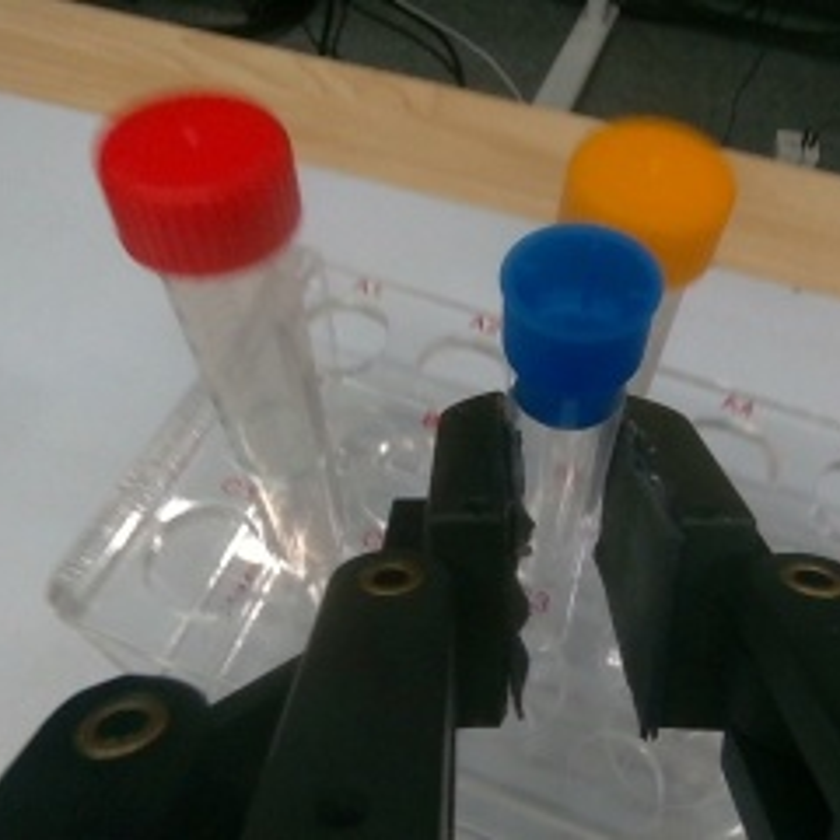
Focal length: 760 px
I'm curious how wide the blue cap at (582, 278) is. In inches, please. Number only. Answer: 0.5
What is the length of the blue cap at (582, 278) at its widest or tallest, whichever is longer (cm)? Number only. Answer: 1.8
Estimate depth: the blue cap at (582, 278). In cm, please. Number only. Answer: 6.3
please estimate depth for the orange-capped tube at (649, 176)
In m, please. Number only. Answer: 0.091
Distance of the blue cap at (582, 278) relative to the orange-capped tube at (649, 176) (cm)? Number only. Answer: 3.5
